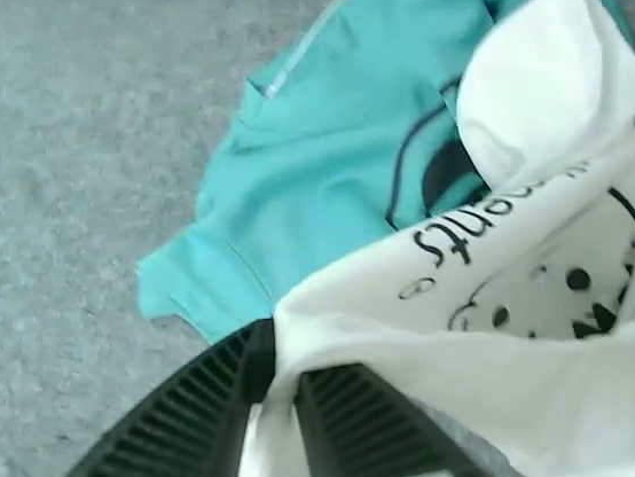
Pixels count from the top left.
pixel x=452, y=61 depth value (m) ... 0.236
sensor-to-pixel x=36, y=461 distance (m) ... 0.327
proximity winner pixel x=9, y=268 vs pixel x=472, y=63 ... pixel x=472, y=63
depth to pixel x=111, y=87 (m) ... 0.339
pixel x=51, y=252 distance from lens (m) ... 0.341
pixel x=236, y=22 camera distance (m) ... 0.316
